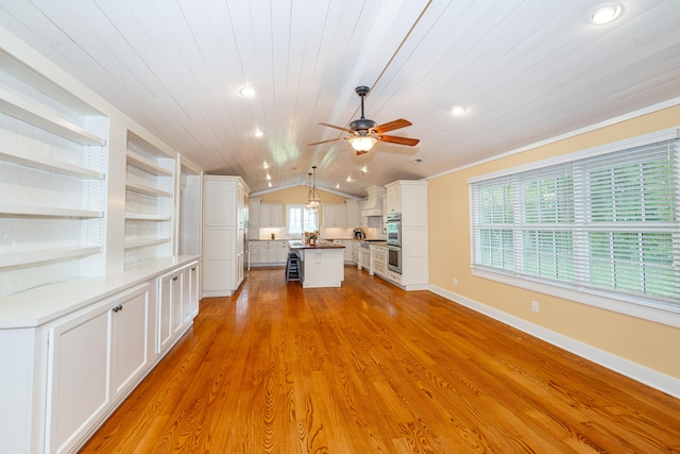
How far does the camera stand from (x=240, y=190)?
5617 mm

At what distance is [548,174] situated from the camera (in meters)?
3.29

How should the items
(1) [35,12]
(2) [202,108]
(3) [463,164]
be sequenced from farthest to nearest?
1. (3) [463,164]
2. (2) [202,108]
3. (1) [35,12]

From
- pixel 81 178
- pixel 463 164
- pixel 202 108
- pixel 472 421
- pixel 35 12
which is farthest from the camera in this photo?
pixel 463 164

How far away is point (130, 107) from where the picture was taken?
2.46m

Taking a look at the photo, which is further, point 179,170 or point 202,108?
point 179,170

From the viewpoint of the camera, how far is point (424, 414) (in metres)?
1.95

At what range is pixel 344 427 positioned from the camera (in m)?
1.82

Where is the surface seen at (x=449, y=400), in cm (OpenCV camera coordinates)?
(82, 130, 211)

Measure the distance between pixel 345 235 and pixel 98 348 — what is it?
850cm

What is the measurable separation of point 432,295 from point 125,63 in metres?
5.29

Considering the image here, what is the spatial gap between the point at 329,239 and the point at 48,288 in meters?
8.11

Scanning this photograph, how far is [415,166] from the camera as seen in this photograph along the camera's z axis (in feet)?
17.1

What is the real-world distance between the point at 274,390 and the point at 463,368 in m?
1.68

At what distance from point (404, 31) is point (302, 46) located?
718 millimetres

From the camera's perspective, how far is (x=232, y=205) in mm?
5242

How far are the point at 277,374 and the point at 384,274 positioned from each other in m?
4.59

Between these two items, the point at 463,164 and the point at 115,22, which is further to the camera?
the point at 463,164

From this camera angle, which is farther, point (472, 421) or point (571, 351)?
point (571, 351)

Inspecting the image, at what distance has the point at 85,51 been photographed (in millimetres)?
1718

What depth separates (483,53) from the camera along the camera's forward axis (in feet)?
6.75

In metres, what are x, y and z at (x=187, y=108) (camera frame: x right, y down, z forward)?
(-1.49, -1.15, 2.75)

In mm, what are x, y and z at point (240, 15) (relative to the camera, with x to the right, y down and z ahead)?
(-584, -1243, 1661)
